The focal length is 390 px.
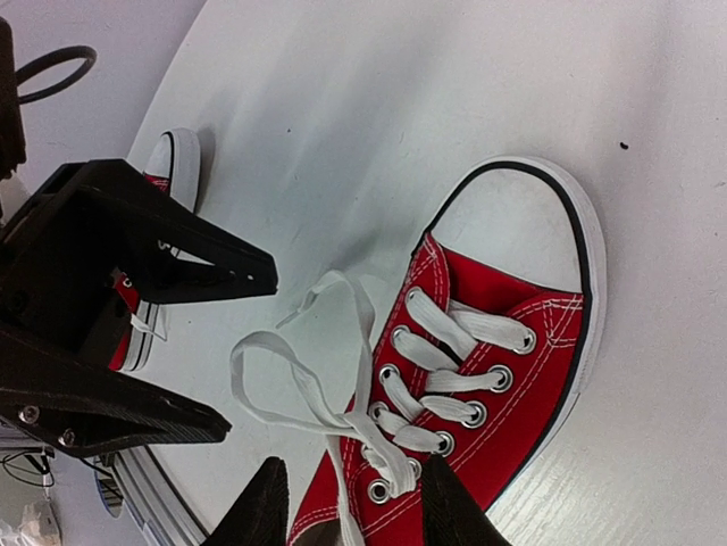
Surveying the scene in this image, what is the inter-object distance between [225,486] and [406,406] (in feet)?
0.675

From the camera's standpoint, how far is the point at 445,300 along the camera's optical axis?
0.478ft

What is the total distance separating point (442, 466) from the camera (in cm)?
8.3

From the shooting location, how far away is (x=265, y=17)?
34.4 centimetres

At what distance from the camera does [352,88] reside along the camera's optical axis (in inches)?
9.97

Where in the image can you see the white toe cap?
[517, 233]

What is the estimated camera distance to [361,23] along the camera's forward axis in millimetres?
262

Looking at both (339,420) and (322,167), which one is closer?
(339,420)

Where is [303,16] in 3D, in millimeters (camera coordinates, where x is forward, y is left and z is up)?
(306, 47, 237)

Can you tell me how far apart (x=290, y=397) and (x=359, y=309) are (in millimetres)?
80

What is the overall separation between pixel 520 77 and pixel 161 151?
296 millimetres

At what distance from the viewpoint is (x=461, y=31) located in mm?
211

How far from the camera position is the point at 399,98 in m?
0.229

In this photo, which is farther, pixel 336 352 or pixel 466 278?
pixel 336 352

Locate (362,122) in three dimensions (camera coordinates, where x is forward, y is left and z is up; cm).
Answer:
(24.3, -0.5, 9.9)

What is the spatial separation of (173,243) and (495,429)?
0.132 metres

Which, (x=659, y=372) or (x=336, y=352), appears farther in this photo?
(x=336, y=352)

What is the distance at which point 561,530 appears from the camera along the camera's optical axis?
13.8 centimetres
